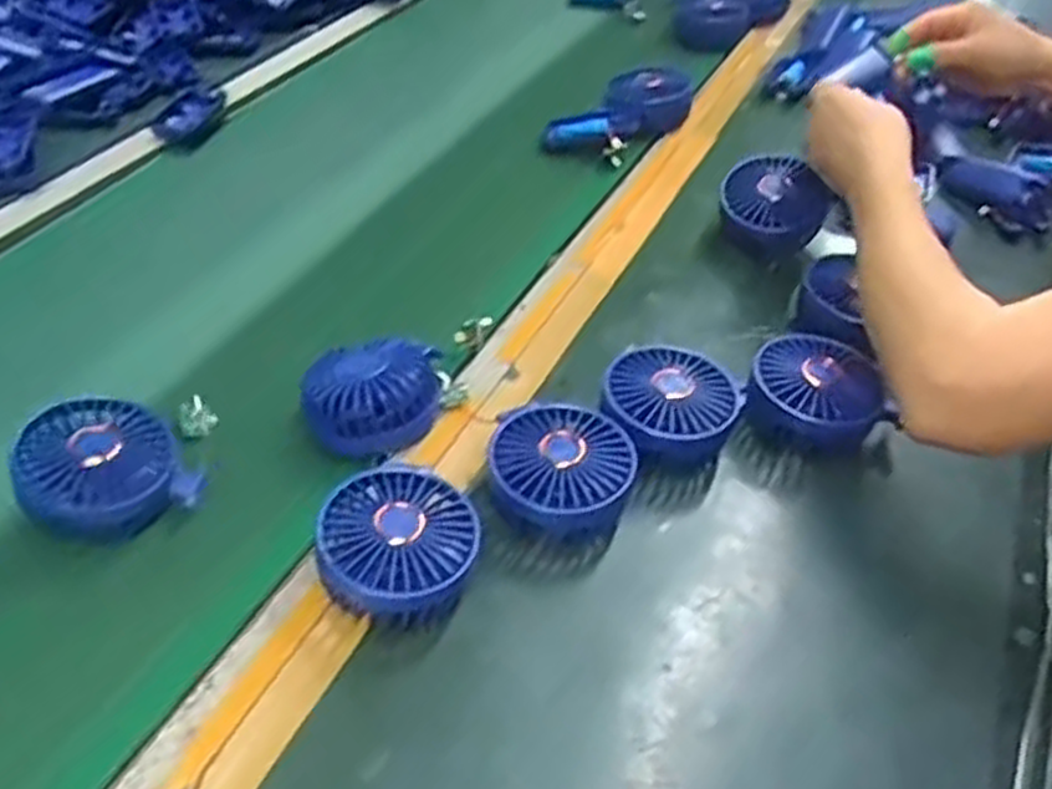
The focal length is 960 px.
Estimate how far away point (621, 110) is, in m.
0.931
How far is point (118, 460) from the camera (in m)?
0.555
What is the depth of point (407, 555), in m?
0.509
